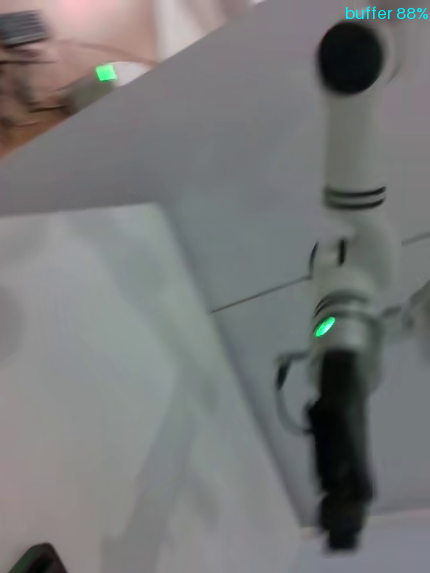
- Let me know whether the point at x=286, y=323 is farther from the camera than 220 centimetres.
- No.
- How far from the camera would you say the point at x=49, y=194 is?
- 101.7 centimetres.
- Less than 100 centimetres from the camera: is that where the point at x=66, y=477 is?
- Yes.
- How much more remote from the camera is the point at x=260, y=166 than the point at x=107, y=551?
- 34.1 centimetres.
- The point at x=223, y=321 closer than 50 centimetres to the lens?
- No.
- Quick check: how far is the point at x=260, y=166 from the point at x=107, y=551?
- 59.6 centimetres.
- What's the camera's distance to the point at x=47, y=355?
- 54.7 centimetres.
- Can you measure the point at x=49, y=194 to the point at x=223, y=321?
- 40.4 centimetres.
